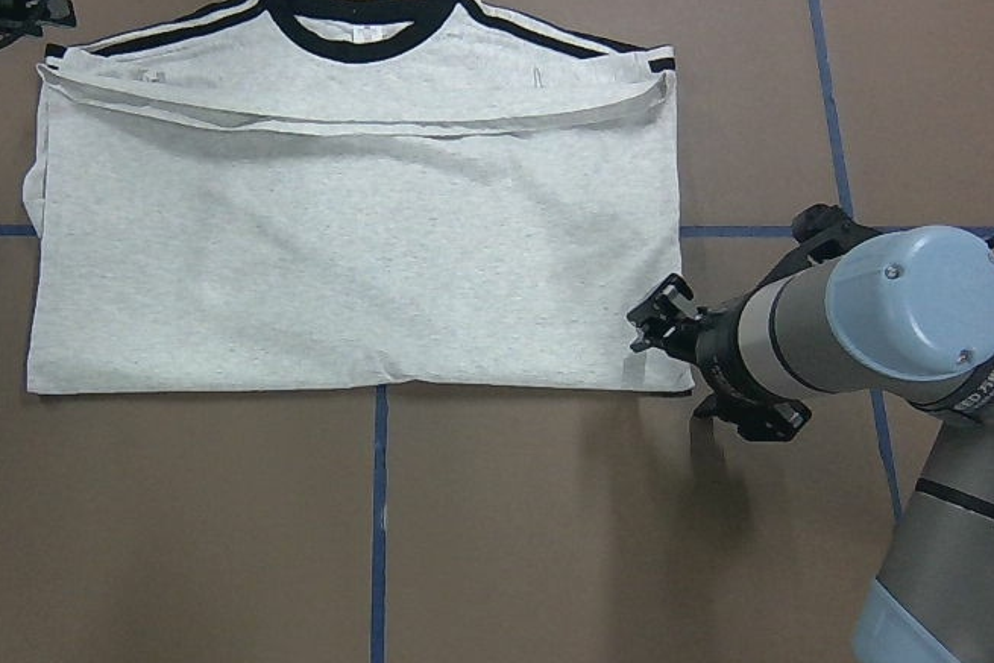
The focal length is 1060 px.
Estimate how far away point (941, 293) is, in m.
0.515
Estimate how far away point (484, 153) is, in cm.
90.6
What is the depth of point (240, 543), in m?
0.803
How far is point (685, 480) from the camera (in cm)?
82.6
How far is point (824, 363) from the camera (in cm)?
58.0
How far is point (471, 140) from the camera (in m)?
0.912
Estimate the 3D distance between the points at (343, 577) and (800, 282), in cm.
39.2
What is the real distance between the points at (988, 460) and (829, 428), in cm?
28.8
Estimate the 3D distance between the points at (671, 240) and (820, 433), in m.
0.193
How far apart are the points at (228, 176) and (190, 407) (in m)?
0.206
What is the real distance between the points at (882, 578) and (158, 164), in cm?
64.1
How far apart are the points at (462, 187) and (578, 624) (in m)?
0.373
